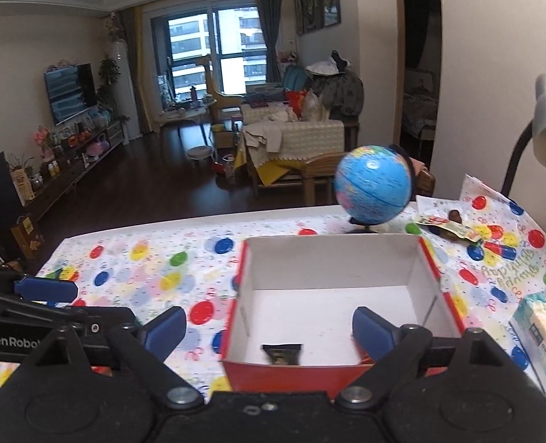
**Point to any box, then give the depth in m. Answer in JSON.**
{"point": [332, 257], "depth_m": 0.45}

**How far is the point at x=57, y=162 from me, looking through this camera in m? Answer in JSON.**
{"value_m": 2.54}

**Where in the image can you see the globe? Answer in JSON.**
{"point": [374, 188]}

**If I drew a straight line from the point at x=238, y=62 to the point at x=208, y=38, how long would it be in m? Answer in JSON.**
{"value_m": 0.66}

